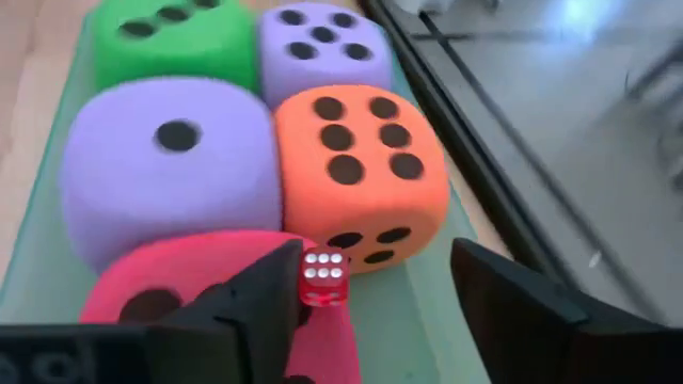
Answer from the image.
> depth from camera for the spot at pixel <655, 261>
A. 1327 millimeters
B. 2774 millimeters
A
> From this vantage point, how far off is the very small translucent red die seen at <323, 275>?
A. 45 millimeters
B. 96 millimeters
B
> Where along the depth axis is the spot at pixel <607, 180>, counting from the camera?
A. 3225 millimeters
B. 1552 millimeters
B
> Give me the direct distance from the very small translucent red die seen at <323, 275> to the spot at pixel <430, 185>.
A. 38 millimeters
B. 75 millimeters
B
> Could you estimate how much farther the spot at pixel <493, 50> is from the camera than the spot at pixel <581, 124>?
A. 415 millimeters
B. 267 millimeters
B
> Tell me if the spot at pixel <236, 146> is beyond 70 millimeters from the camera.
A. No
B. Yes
B
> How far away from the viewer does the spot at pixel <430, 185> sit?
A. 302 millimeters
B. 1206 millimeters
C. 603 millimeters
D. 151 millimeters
D
